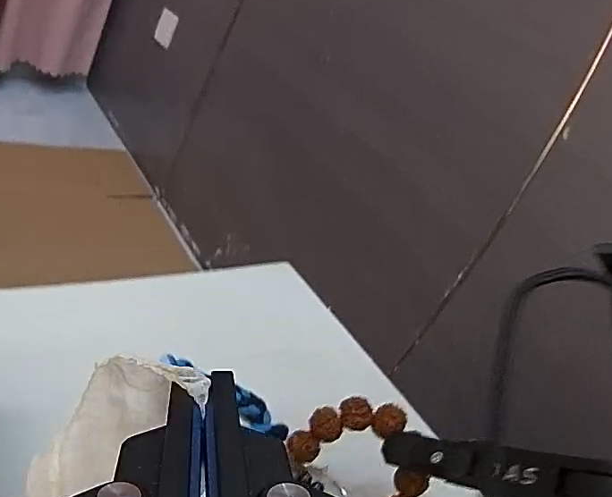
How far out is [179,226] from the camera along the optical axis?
49.41 inches

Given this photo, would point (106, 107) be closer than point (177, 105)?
No

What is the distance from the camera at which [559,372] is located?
637mm

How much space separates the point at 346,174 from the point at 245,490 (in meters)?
0.834

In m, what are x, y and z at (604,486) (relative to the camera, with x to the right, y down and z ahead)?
(0.107, 0.080, 0.158)

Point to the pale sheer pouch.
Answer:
[105, 419]

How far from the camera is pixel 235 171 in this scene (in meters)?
1.107

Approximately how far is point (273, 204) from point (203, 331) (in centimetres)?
67.6

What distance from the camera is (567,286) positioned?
0.635 metres

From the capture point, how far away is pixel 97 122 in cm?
152.1

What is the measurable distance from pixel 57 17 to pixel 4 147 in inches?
19.18

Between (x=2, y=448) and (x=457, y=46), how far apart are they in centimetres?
74.4

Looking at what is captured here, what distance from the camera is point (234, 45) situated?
1111 millimetres

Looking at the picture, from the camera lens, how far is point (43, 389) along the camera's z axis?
26.6cm

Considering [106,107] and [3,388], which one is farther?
[106,107]

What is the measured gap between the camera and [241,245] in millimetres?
1095

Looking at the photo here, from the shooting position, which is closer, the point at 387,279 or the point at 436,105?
the point at 436,105

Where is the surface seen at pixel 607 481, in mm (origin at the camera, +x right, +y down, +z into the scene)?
(108, 78, 158)
